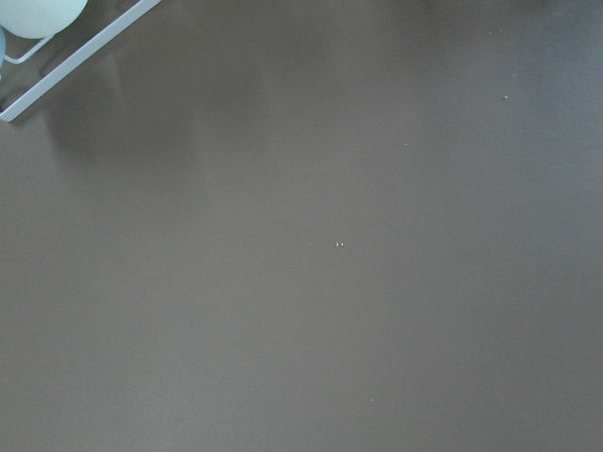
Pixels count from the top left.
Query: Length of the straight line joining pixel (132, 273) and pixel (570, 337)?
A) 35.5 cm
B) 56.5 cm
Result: A) 35.5 cm
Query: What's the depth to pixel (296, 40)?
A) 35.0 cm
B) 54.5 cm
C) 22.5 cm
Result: A) 35.0 cm
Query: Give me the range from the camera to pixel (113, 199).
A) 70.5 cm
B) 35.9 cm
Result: B) 35.9 cm
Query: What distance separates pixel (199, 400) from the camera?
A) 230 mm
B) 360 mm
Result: B) 360 mm
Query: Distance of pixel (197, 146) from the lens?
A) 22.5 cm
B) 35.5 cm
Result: B) 35.5 cm
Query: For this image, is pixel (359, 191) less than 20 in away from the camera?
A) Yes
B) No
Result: A) Yes
